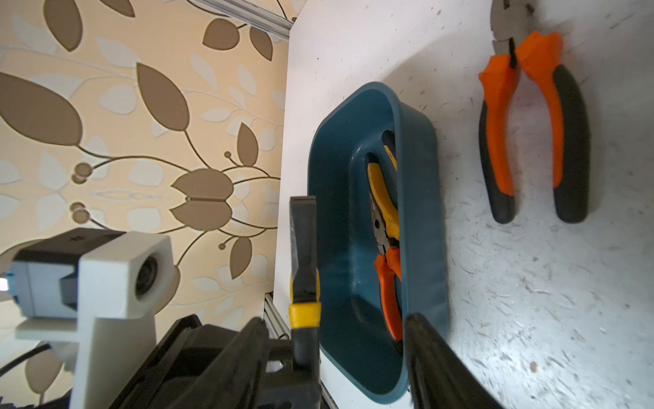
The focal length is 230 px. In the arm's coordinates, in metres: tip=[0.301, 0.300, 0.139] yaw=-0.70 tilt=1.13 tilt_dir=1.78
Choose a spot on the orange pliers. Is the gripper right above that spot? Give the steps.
Orange pliers: at (521, 46)
Spot straight below the gripper: (501, 293)
Gap right in the picture ≈ 0.032 m
Gap up in the picture ≈ 0.147 m
Picture right, in the arm's axes = (cos(yaw), sin(yaw)) = (cos(-0.70), sin(-0.70)) = (0.765, -0.644)
Picture up, in the arm's axes = (-sin(yaw), cos(yaw)) = (0.644, 0.765)
Move = gap right * picture right + gap up * picture up = 0.032 * (0.765, -0.644) + 0.147 * (0.644, 0.765) = (0.119, 0.092) m
New position = tip + move = (0.301, 0.300) + (0.119, 0.092) = (0.420, 0.392) m
Length of the move = sqrt(0.119^2 + 0.092^2) = 0.150 m
Lined up (within 0.02 m)? 0.150 >= 0.02, so no
